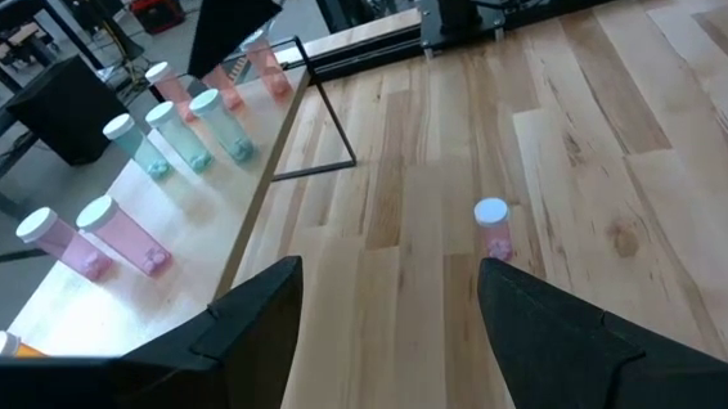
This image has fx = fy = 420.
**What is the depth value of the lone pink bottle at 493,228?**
It's 13.5 inches away.

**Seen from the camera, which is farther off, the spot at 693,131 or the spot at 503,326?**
Looks like the spot at 693,131.

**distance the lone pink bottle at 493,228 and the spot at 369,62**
My estimate is 17.9 inches.

